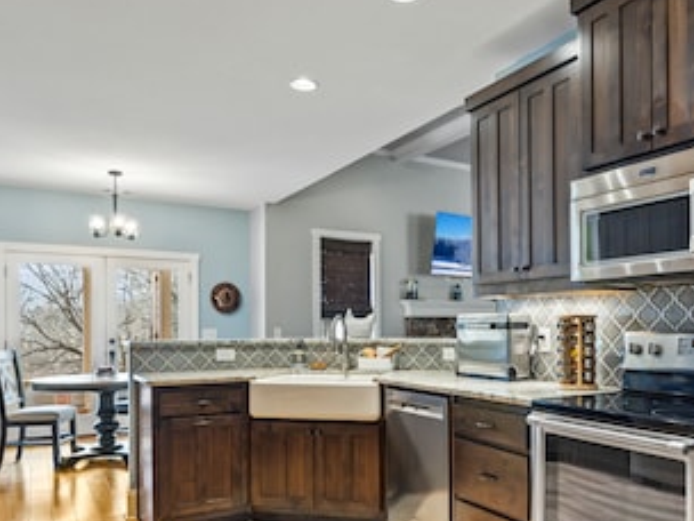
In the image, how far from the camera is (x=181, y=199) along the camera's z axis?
7.36 metres

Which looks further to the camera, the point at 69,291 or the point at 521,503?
the point at 69,291

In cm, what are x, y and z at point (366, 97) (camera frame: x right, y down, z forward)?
(15, -100, 403)

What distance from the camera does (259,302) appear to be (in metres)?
7.21

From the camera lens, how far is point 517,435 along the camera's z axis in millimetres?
2438

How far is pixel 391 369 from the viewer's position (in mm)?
3885

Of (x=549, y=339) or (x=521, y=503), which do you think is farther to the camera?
(x=549, y=339)

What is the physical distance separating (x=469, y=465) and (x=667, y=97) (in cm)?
171

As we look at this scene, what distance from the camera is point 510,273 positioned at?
2999mm

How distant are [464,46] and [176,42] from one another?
56.0 inches

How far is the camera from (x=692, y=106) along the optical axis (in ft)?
6.64

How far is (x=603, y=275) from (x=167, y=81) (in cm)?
271

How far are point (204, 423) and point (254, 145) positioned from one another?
236 cm

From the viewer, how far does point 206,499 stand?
3525 mm

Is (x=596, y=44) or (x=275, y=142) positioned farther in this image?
(x=275, y=142)

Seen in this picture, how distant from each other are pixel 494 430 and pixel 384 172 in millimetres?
5141

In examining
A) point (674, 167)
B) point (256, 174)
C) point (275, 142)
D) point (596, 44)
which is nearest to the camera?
point (674, 167)

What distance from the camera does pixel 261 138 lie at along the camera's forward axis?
4930 millimetres

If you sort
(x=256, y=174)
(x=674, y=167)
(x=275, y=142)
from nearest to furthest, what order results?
(x=674, y=167)
(x=275, y=142)
(x=256, y=174)

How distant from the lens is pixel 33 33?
3.31 metres

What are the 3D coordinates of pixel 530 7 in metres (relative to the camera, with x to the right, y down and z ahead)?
(0.84, -1.12, 2.82)

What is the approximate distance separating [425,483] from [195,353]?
1780mm

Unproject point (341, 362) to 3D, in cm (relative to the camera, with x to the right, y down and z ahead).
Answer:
(-1, 67, 407)
